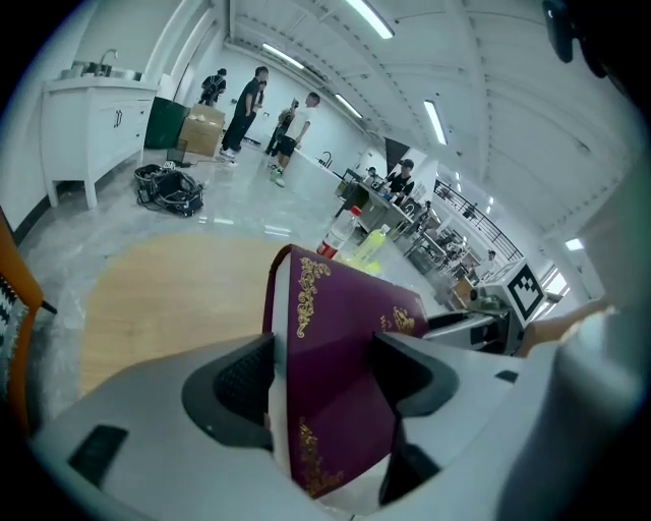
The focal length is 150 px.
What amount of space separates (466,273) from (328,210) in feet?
15.663

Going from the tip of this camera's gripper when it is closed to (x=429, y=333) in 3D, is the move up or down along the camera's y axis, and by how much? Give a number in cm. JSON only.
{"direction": "down", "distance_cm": 3.5}

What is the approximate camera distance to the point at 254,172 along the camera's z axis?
7.220ft

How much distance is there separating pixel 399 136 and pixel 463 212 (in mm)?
3637

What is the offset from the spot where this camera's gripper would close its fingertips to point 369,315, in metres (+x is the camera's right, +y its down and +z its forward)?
(0.031, -0.006, 0.012)

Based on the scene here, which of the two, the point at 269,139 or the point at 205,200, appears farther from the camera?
the point at 269,139

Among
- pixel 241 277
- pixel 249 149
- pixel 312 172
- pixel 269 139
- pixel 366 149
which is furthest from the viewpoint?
pixel 366 149

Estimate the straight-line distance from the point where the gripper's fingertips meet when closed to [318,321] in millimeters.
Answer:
19

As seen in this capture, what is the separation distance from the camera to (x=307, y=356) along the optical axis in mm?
90

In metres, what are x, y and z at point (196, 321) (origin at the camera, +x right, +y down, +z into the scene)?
(-0.223, 0.108, 0.213)

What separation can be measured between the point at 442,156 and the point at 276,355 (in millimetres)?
5081

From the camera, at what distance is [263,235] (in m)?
1.258

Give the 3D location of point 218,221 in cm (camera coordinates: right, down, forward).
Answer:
(-83.1, -30.1, 104.9)

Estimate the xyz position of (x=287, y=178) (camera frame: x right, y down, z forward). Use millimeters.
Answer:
(-624, -1387, 2407)

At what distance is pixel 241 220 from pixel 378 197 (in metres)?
1.771

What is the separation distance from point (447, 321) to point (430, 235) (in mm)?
4622

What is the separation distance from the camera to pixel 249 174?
80.08 inches

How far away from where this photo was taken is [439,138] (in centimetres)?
220.8

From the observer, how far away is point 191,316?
0.211 metres

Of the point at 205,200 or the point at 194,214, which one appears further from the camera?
the point at 205,200

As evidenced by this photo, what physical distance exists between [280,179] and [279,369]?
8.870ft

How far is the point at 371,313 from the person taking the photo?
12.4 centimetres

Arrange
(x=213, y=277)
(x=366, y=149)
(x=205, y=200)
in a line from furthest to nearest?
(x=366, y=149)
(x=205, y=200)
(x=213, y=277)

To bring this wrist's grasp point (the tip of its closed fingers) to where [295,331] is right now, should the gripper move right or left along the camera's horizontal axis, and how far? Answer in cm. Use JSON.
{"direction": "left", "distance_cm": 2.6}

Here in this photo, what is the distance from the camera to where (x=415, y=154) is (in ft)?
12.056

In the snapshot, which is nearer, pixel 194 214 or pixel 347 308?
pixel 347 308

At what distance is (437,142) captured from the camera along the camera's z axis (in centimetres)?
286.3
